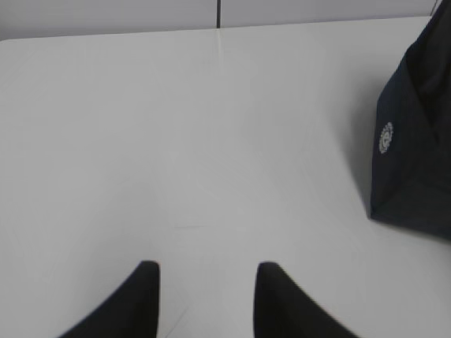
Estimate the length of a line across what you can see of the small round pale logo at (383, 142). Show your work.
Real span ≈ 3.4 cm
Edge pixels: (381, 154), (389, 122)
Span in pixels = √((389 - 381)² + (154 - 122)²) = 33 px
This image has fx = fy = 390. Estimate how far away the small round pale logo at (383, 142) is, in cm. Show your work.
Depth = focal length × real span / span in pixels = 390 × 3.4 / 33 = 40.2 cm
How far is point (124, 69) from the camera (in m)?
0.612
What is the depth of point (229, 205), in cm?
43.1
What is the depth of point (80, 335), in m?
0.075
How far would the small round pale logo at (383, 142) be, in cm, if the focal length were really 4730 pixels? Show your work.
Depth = focal length × real span / span in pixels = 4730 × 3.4 / 33 = 487.3 cm
